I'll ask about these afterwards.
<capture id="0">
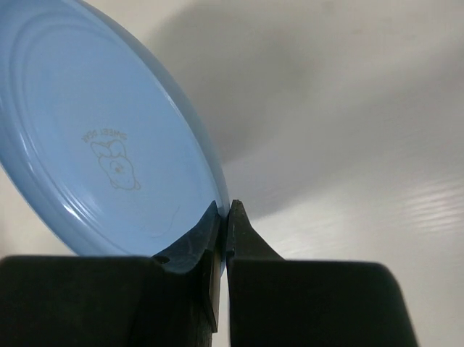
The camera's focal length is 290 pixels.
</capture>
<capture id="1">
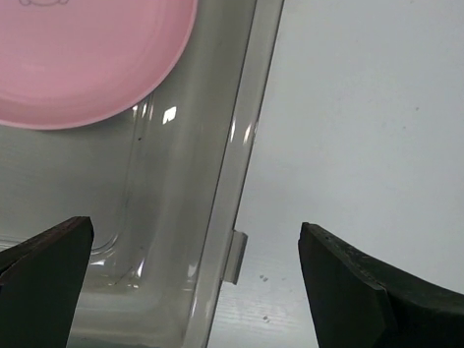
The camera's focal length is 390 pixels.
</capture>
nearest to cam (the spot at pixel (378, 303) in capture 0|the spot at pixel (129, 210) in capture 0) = The spot at pixel (378, 303) in capture 0.
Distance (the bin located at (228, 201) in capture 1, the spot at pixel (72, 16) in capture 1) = 0.160 m.
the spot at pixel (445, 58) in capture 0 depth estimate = 0.203 m.
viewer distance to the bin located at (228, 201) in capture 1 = 0.242 m.
